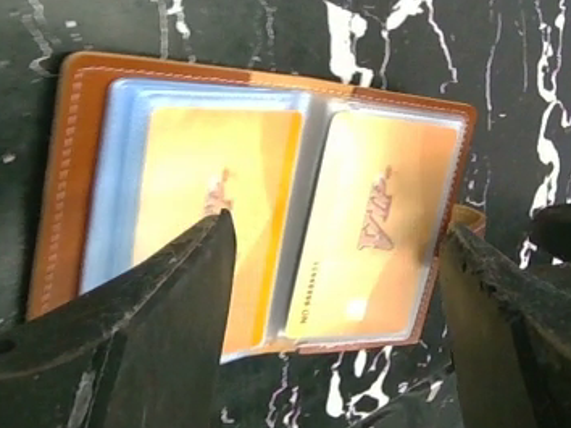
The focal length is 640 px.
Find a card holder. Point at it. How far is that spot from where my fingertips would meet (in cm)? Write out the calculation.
Where the fingertips would meet: at (333, 230), depth ≈ 14.9 cm
Card holder: at (337, 176), depth ≈ 22.1 cm
Ahead = object depth - fingertip depth = 22.1 - 14.9 = 7.2 cm
Right of the fingertips ≈ 0.0 cm
Down from the fingertips ≈ -0.9 cm
Total distance = √(ahead² + right² + down²) = √(7.2² + 0.0² + (-0.9)²) = 7.3 cm
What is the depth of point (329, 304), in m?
0.235
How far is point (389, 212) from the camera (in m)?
0.236
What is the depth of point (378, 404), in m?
0.304
